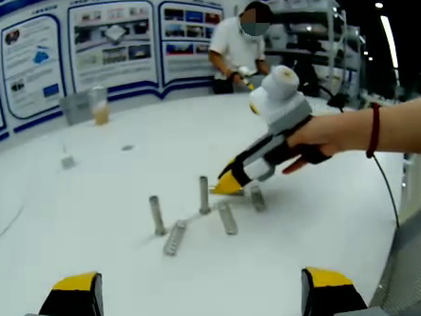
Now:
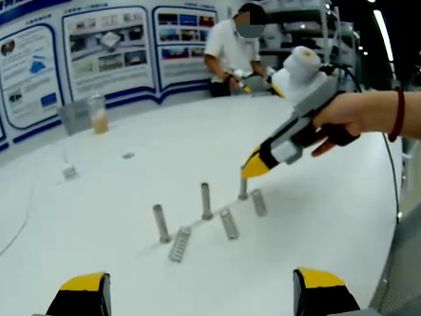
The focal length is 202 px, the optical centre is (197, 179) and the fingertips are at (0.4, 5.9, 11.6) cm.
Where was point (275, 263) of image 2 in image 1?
[273, 261]
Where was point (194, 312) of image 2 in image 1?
[188, 308]
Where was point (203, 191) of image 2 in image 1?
[202, 185]
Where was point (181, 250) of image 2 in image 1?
[176, 244]
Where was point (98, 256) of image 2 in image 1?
[92, 247]
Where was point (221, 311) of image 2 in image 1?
[217, 308]
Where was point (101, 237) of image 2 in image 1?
[96, 228]
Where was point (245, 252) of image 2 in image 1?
[243, 248]
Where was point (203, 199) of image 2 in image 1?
[201, 193]
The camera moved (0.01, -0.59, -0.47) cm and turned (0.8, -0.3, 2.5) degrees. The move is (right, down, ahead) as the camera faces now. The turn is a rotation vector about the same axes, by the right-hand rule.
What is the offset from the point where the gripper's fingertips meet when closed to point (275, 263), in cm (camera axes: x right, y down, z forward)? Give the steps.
Match in image 1: (273, 261)
Lens distortion: too large to triangulate
Estimated depth ≈ 21.7 cm
Right of the camera ≈ 9.4 cm
Down from the camera ≈ 10.1 cm
From the fingertips = (right, down, depth) - fingertips = (9.4, 10.1, 21.7) - (0.4, 5.9, 11.6) = (9.0, 4.2, 10.1) cm
Is that point where the fingertips would close? no
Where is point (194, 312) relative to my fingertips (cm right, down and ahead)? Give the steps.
Match in image 1: (188, 308)
Lens distortion: too large to triangulate
Estimated depth ≈ 17.4 cm
Right of the camera ≈ -0.3 cm
Down from the camera ≈ 13.6 cm
From the fingertips = (right, down, depth) - fingertips = (-0.3, 13.6, 17.4) - (0.4, 5.9, 11.6) = (-0.7, 7.7, 5.8) cm
Is that point where the fingertips would close? no
